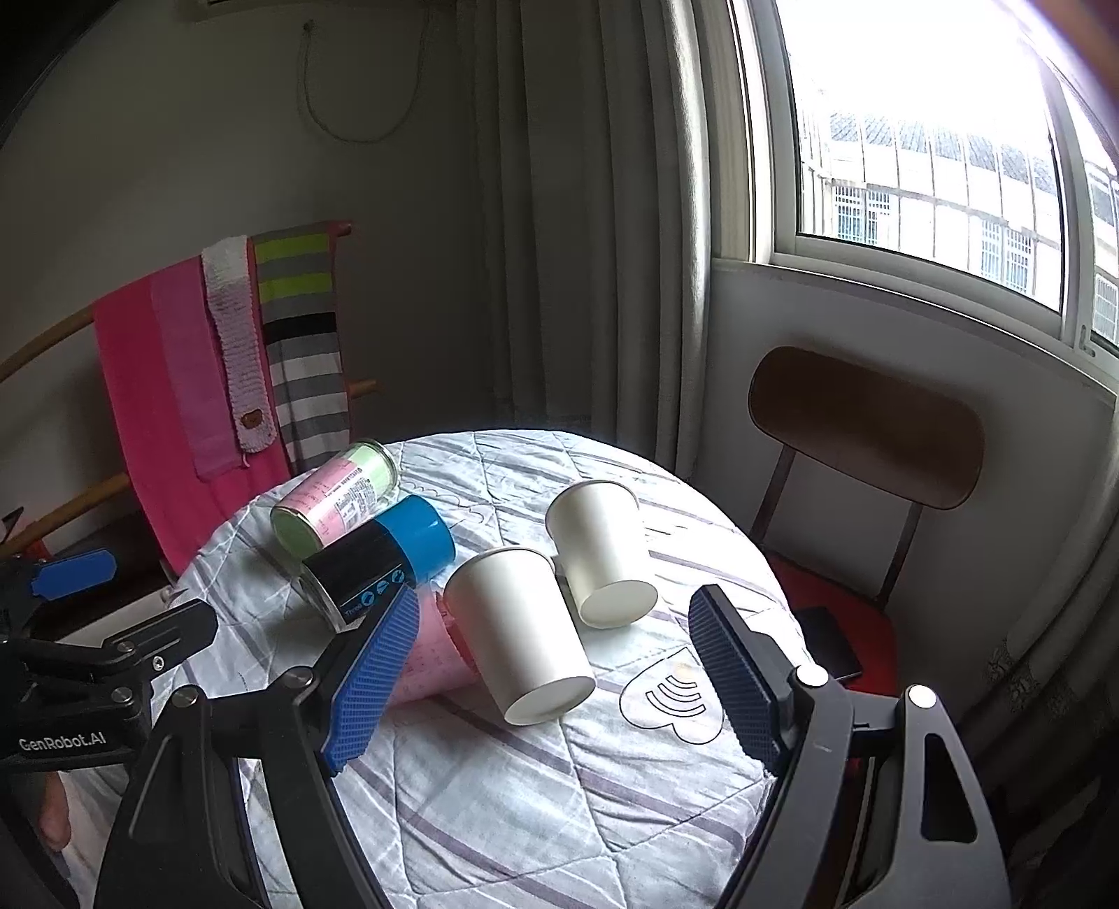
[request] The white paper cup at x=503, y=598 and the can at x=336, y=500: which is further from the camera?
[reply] can
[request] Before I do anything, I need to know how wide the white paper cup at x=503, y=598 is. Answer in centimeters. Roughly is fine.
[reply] 6
